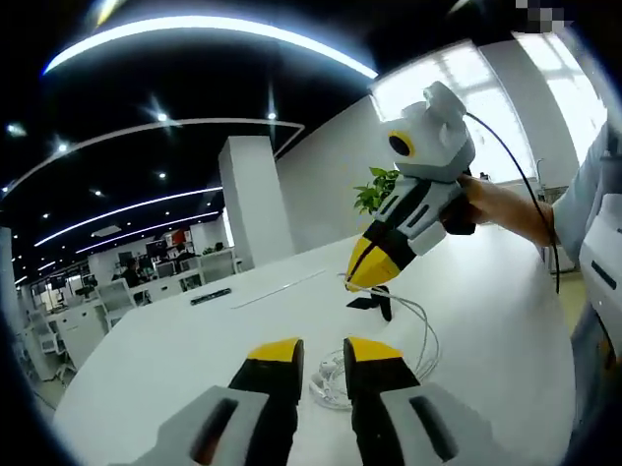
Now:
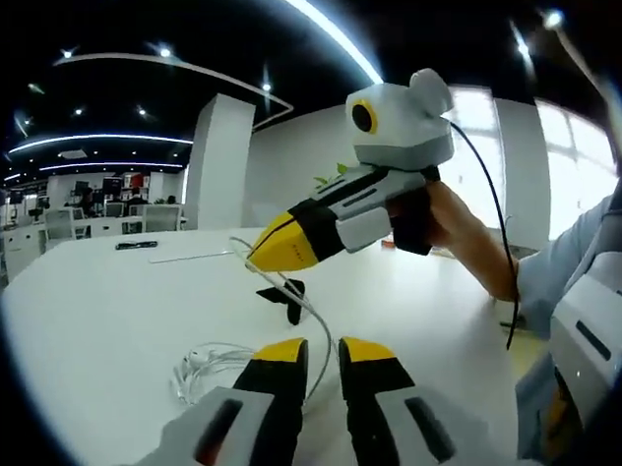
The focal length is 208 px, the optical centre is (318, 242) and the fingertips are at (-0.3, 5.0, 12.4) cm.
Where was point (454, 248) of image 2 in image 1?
[494, 219]
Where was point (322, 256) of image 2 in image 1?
[402, 266]
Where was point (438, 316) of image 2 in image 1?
[500, 278]
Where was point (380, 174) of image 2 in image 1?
[425, 186]
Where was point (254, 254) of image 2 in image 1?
[352, 278]
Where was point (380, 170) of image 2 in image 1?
[424, 183]
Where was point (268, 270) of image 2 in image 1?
[367, 287]
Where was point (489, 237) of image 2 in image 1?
[520, 202]
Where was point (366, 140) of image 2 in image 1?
[406, 161]
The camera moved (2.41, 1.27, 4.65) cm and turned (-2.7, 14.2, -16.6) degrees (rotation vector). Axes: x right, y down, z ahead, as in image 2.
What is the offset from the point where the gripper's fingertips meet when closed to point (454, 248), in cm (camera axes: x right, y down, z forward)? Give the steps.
Same point in image 1: (494, 219)
Lens distortion: too large to triangulate
Depth by eye ≈ 17.2 cm
Right of the camera ≈ 13.2 cm
Down from the camera ≈ 0.6 cm
Offset = (right, down, depth) − fingertips = (13.2, 0.6, 17.2) − (-0.3, 5.0, 12.4) = (13.5, -4.4, 4.8) cm
Would closing now pinch that exact spot? no
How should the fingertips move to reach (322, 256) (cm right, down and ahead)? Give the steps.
Same point in image 1: (402, 266)
Lens distortion: too large to triangulate
Depth by eye ≈ 13.3 cm
Right of the camera = (x − centre x) × depth / focal length = (322 − 318) × 13.3 / 208 = 0.3 cm
Down from the camera = (y − centre y) × depth / focal length = (256 − 242) × 13.3 / 208 = 0.9 cm
Offset = (right, down, depth) − fingertips = (0.3, 0.9, 13.3) − (-0.3, 5.0, 12.4) = (0.6, -4.1, 0.9) cm
Would closing now pinch that exact spot? no
